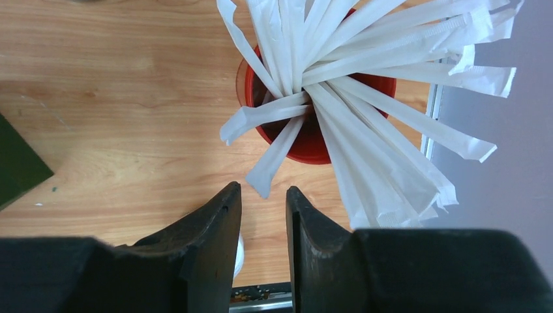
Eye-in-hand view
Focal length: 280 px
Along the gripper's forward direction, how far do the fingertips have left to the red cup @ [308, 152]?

5.2 centimeters.

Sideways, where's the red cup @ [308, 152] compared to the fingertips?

3.1 centimeters right.

